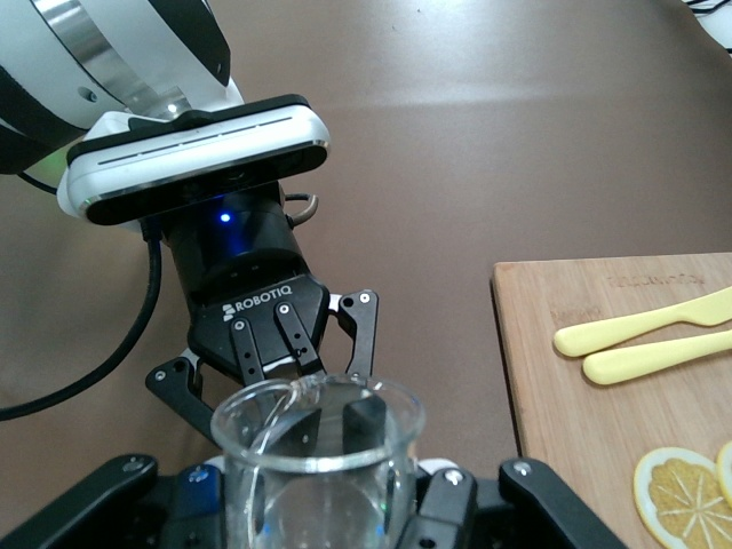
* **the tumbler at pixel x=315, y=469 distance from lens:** 0.10 m
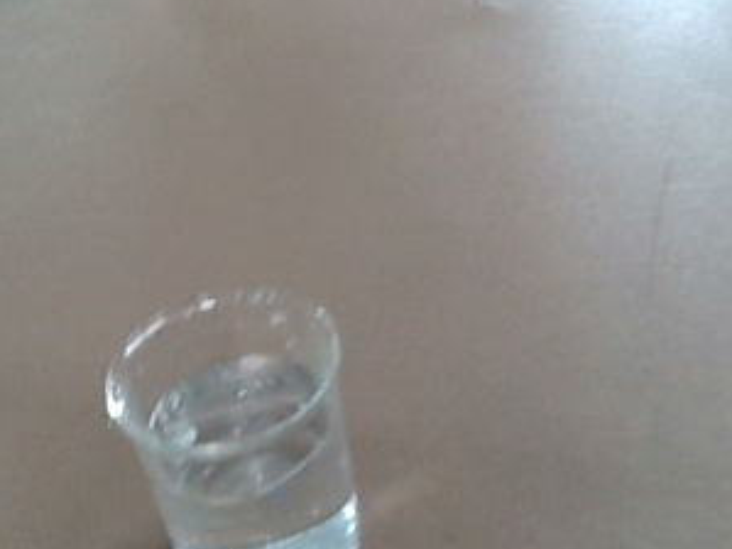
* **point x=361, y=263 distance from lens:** 0.31 m
